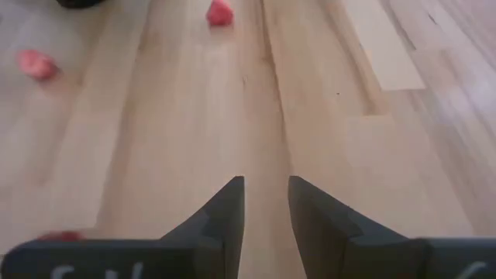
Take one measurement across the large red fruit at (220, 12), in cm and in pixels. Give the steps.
Actual size ≈ 2.7 cm
Edge pixels: (207, 12), (232, 12)
Size in pixels = 232 - 207 = 25 px
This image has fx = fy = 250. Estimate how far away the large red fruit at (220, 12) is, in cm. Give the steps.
Distance = focal length × actual size / size in pixels = 250 × 2.7 / 25 = 27.0 cm
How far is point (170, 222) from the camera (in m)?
0.17
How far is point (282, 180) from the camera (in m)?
0.18
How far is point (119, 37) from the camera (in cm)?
27.1
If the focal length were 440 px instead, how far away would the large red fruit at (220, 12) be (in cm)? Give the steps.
Distance = focal length × actual size / size in pixels = 440 × 2.7 / 25 = 47.5 cm
